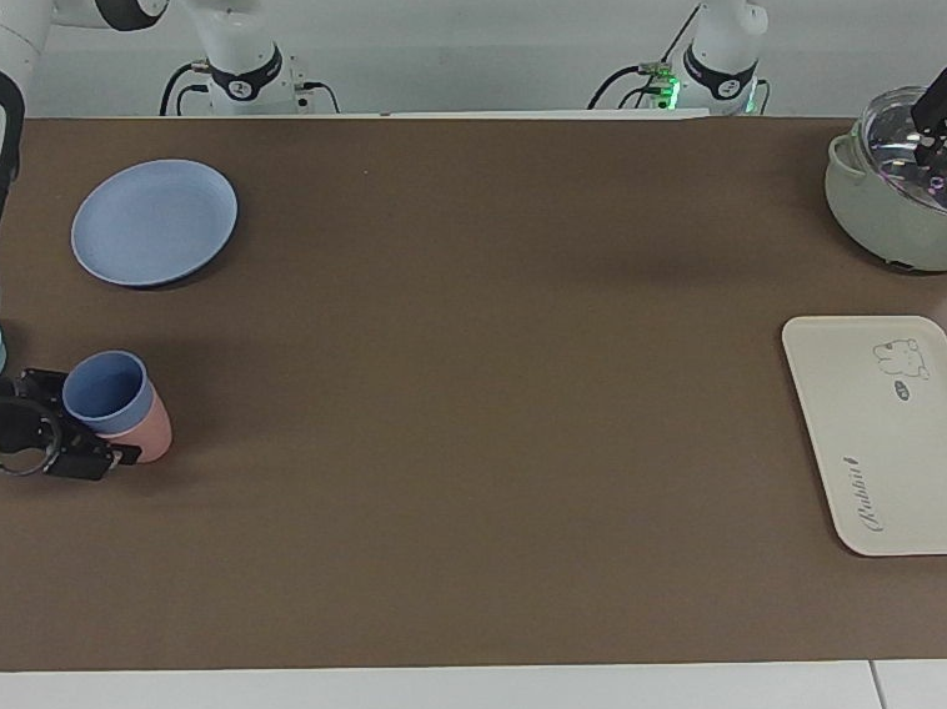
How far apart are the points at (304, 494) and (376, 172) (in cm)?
50.3
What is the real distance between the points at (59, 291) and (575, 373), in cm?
70.3
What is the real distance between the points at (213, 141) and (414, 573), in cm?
73.8
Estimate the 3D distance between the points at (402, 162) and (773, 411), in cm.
64.1
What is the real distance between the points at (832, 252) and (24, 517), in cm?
108.6
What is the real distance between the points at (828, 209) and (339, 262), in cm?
71.6
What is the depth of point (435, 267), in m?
1.07
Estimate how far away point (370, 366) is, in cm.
98.3
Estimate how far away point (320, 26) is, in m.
1.83
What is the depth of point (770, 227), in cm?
112.4
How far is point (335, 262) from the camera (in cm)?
107.8
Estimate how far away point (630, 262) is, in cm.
108.7
